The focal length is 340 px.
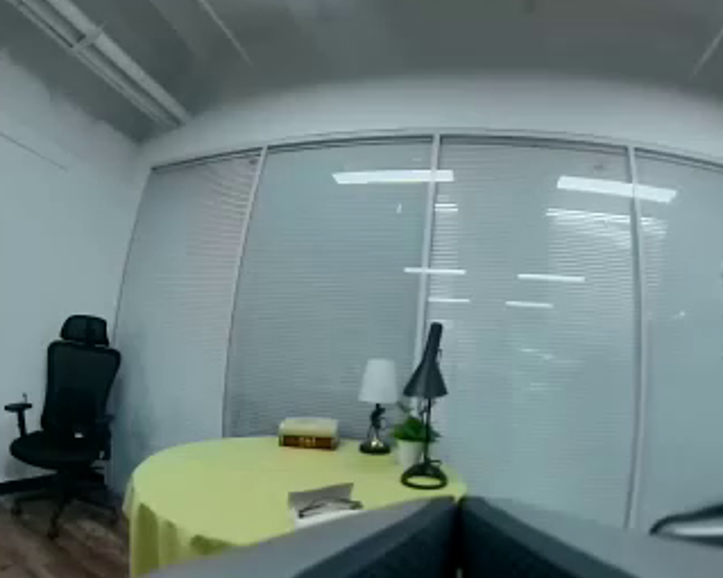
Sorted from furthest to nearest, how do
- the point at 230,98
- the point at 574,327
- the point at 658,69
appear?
the point at 230,98 → the point at 658,69 → the point at 574,327

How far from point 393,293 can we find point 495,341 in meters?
0.568

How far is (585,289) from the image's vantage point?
4.686 ft

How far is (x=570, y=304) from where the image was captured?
4.712 feet

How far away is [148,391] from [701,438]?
3272 millimetres

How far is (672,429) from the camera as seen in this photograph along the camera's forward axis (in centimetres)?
111.5

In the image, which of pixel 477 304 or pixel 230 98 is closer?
pixel 477 304

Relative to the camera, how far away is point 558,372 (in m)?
1.376

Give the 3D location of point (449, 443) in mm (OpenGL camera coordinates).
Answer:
(394, -726, -1462)

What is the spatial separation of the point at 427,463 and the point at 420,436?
0.101m

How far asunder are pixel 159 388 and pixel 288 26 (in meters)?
2.929

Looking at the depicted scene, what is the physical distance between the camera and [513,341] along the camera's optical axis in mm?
1485

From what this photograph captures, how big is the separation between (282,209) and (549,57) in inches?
78.01

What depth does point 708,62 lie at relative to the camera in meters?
1.460

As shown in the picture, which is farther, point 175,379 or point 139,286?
point 139,286

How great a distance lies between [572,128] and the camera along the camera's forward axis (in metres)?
1.663

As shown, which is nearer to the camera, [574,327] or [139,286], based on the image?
[574,327]

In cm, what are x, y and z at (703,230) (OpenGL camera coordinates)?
(181.7, 38.8, -127.9)

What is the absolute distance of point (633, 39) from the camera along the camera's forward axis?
5.498 ft

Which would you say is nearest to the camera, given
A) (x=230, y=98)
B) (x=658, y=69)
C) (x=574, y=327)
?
(x=574, y=327)

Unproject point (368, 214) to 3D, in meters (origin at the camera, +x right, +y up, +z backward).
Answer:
(0.031, 0.415, -1.911)

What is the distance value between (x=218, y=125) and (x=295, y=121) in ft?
2.254

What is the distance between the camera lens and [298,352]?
1.835 metres
